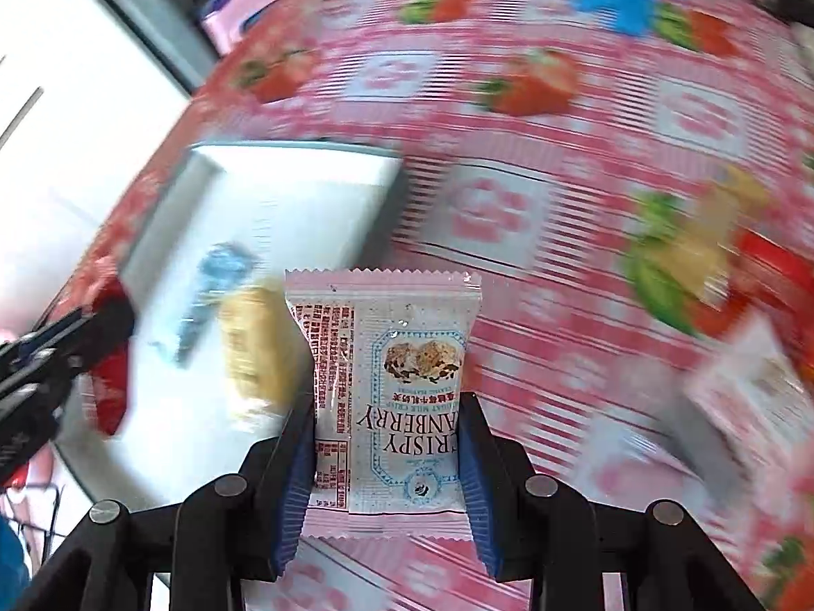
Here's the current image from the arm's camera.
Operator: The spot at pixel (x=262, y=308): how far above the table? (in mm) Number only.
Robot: 17
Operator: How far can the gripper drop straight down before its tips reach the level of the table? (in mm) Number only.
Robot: 82
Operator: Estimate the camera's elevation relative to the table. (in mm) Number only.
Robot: 207
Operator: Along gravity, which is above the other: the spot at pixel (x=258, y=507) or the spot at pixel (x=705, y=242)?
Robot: spot at pixel (x=258, y=507)
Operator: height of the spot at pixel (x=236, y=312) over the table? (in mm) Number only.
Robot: 17
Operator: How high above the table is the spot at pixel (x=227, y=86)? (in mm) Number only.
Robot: 32
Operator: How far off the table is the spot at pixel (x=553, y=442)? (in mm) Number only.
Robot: 0
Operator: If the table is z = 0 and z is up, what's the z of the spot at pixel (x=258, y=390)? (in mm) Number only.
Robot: 16
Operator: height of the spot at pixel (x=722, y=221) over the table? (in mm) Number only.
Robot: 17
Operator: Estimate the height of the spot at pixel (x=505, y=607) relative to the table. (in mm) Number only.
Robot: 0
